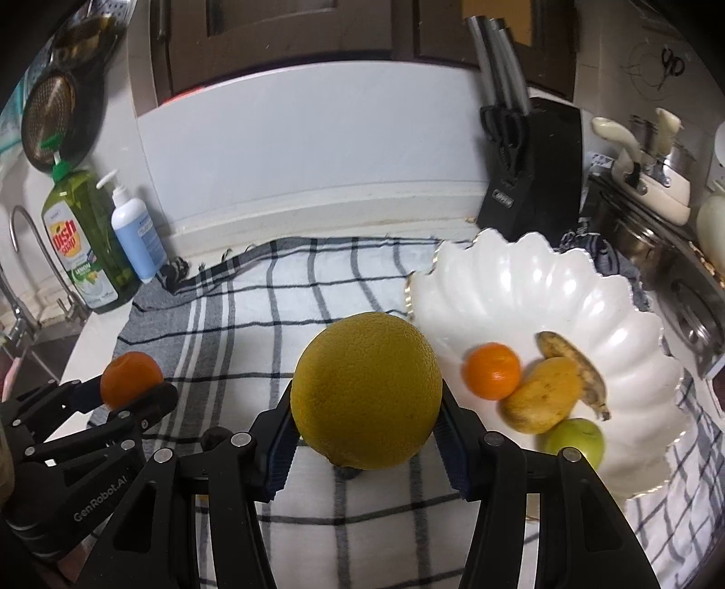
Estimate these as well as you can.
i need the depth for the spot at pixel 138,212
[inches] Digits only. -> 10.7
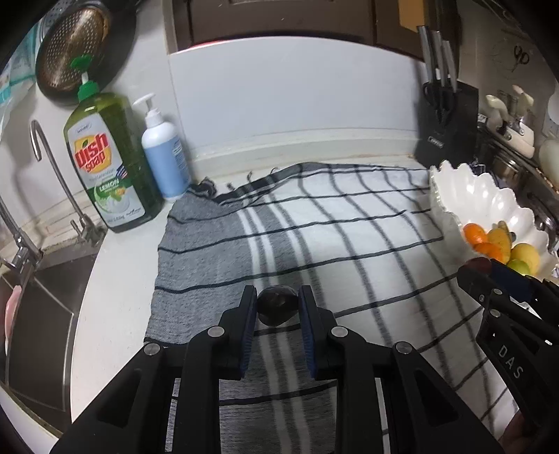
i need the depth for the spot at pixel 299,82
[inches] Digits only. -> 11.9
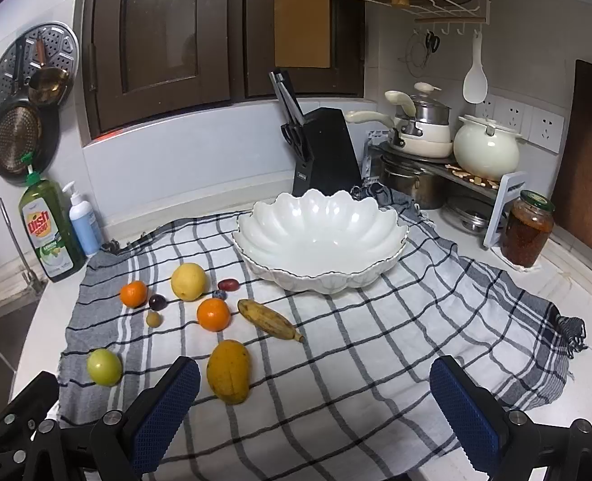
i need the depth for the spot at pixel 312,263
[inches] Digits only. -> 18.7
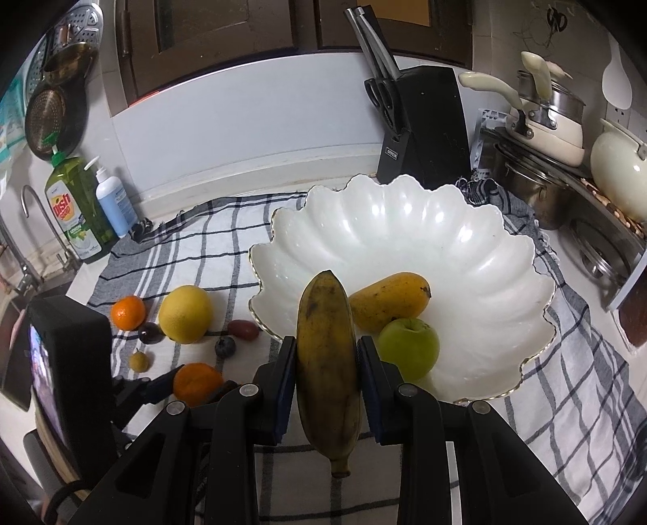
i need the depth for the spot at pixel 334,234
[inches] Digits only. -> 11.7
